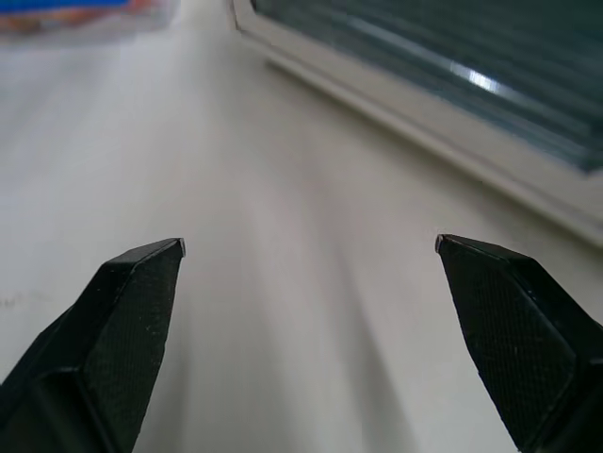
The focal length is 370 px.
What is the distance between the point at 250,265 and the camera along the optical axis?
183 mm

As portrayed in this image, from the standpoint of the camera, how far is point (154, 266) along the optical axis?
83 mm

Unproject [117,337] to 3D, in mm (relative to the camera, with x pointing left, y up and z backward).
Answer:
(31, -20, -65)

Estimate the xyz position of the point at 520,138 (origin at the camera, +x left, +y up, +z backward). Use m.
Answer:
(-0.095, 0.037, -0.155)

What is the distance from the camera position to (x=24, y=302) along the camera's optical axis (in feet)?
0.58

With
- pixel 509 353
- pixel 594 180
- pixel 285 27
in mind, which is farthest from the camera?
pixel 285 27

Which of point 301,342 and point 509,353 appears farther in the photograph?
point 301,342

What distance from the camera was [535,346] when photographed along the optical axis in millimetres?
64

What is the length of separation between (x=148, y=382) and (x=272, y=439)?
0.264 feet

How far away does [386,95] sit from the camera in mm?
185

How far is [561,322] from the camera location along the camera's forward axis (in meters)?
0.06

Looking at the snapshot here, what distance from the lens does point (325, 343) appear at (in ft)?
0.51

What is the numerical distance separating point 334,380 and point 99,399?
0.10 metres

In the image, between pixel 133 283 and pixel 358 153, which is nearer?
pixel 133 283

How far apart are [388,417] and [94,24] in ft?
1.21

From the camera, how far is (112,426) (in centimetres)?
6.3

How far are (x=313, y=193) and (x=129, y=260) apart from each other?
0.14m

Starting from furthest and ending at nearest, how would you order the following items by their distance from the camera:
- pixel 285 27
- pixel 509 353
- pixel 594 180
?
1. pixel 285 27
2. pixel 594 180
3. pixel 509 353

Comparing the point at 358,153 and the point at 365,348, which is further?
the point at 358,153

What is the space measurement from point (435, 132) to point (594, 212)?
2.84 inches

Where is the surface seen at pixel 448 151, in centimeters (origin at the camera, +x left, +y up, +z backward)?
(-7.2, 3.5, -17.5)

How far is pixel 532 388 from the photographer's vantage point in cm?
6.5

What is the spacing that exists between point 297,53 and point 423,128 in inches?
3.52
